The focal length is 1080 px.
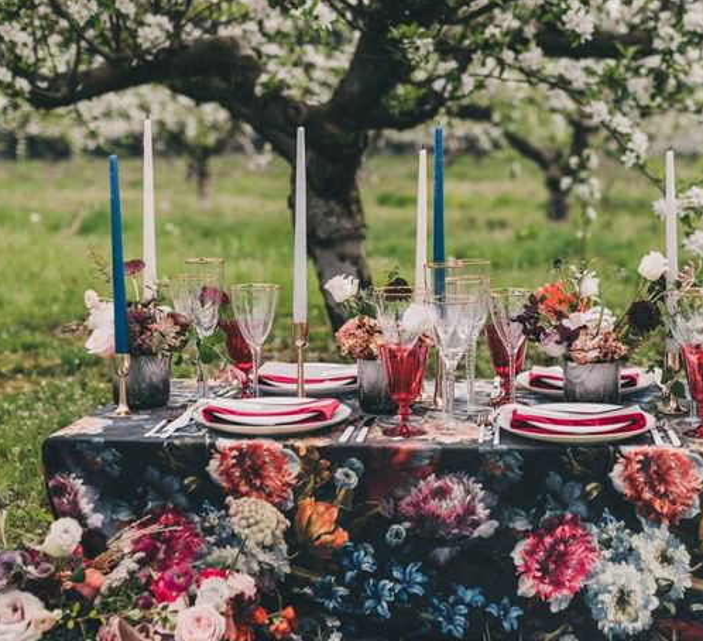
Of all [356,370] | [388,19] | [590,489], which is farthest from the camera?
[388,19]

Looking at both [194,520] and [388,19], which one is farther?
[388,19]

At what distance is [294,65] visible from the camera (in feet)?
27.1

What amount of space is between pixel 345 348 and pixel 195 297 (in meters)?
0.54

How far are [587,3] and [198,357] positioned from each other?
2752mm

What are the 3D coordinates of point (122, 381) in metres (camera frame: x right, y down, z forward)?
(-0.75, 0.20, 3.56)

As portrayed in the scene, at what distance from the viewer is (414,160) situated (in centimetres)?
3066

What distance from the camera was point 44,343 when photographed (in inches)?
324

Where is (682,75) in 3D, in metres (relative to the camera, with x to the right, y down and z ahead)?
(1.93, -1.43, 6.26)

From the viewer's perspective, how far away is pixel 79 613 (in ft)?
10.7

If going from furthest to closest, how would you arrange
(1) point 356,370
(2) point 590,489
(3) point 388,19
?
(3) point 388,19
(1) point 356,370
(2) point 590,489

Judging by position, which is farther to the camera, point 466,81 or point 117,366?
point 466,81

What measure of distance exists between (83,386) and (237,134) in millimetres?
13216

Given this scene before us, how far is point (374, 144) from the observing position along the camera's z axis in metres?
18.4

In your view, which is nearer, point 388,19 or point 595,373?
point 595,373

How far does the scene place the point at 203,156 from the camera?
62.1ft

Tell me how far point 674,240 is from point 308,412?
128cm

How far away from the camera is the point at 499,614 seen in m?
3.35

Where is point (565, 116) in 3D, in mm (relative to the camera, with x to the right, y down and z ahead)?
(2085, -1989, 10487)

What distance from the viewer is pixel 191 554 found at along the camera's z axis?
3414 mm

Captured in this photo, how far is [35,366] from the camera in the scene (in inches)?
298

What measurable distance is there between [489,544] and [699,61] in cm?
419

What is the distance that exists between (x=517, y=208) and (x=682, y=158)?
1585cm
